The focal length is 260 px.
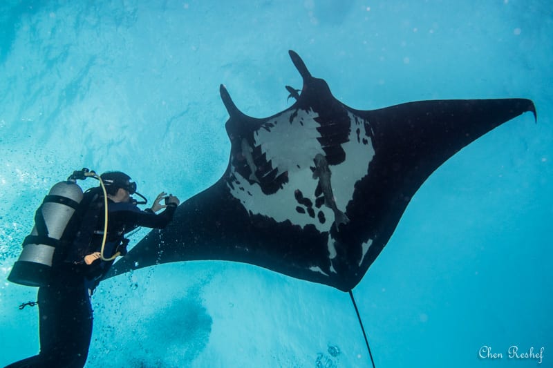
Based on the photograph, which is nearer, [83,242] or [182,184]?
[83,242]

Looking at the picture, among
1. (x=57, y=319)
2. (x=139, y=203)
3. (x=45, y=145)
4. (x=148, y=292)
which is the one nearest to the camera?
(x=57, y=319)

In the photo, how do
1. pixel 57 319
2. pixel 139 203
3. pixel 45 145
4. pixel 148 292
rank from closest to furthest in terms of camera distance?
pixel 57 319
pixel 139 203
pixel 45 145
pixel 148 292

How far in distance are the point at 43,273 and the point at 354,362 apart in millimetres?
20213

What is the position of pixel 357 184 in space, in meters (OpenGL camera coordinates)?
(1.32, 0.00, -4.17)

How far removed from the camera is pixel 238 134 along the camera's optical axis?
421 cm

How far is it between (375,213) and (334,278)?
118cm

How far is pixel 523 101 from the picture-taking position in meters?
3.70

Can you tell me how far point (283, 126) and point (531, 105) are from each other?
3514 mm

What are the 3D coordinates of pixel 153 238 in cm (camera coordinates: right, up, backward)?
(-225, -100, -468)

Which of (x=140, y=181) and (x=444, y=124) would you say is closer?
(x=444, y=124)

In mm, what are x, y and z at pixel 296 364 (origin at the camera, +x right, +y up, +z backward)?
(1370, -12120, -17250)

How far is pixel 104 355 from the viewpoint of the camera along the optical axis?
1772 centimetres

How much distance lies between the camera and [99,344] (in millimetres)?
18344

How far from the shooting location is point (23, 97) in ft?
34.2

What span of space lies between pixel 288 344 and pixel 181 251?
15.7 meters

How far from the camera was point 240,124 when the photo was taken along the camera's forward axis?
419cm

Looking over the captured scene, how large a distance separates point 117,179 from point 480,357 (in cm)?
3386

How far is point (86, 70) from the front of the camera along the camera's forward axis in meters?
10.6

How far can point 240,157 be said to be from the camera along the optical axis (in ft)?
14.0

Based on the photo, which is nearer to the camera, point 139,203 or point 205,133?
point 139,203

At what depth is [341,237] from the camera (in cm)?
383

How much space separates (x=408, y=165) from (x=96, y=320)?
68.7 ft
